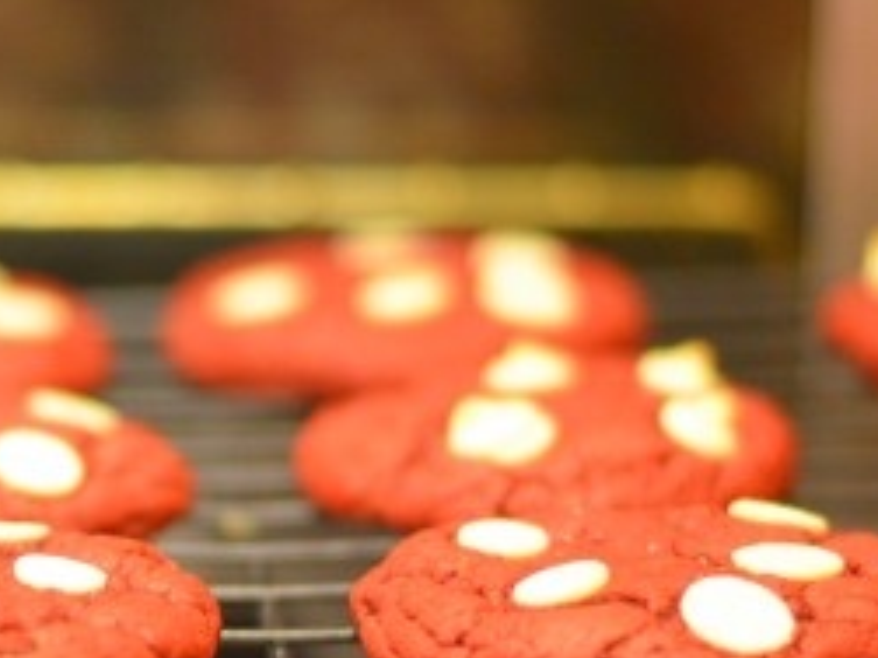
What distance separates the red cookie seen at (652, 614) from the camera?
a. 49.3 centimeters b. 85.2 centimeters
a.
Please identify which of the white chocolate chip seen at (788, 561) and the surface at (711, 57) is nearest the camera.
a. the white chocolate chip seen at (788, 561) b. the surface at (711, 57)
a.
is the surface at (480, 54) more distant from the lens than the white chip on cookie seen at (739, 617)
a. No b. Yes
b.
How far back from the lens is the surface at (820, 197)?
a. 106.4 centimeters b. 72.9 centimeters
b.
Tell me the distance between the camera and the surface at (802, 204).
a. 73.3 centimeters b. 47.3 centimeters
a.
